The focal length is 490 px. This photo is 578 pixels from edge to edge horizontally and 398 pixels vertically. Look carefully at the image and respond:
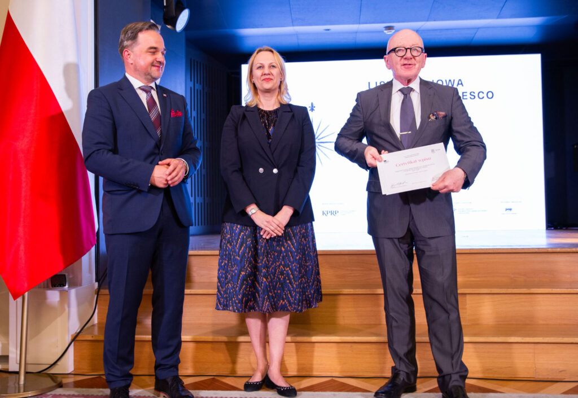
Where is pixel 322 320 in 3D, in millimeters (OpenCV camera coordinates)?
(184, 681, 2711)

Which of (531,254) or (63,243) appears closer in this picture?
(63,243)

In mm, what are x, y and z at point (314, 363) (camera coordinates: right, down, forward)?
(126, 826, 2434)

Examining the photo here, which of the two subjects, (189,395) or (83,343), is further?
(83,343)

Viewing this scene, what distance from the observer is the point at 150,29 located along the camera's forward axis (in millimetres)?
2119

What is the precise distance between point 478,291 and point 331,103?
148 inches

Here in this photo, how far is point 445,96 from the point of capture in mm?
2066

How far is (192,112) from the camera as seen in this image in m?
6.28

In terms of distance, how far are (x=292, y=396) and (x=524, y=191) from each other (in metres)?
4.89

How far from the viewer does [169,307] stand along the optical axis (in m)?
2.13

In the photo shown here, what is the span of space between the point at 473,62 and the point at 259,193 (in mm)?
4765

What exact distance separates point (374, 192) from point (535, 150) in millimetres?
4738

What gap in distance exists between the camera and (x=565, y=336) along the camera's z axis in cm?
231

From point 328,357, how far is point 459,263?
972 mm

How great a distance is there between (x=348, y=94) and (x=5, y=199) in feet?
14.6

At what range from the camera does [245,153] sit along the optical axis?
7.29 feet

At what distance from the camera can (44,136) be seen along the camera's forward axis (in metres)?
2.27

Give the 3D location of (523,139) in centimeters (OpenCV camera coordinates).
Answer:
(288, -74, 597)

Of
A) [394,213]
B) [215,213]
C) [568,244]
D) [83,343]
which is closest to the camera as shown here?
[394,213]

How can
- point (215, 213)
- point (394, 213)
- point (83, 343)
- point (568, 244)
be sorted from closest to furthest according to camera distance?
point (394, 213) → point (83, 343) → point (568, 244) → point (215, 213)

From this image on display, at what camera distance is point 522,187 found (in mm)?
5953

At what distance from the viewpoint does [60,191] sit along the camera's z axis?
7.56 ft

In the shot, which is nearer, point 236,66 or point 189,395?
point 189,395
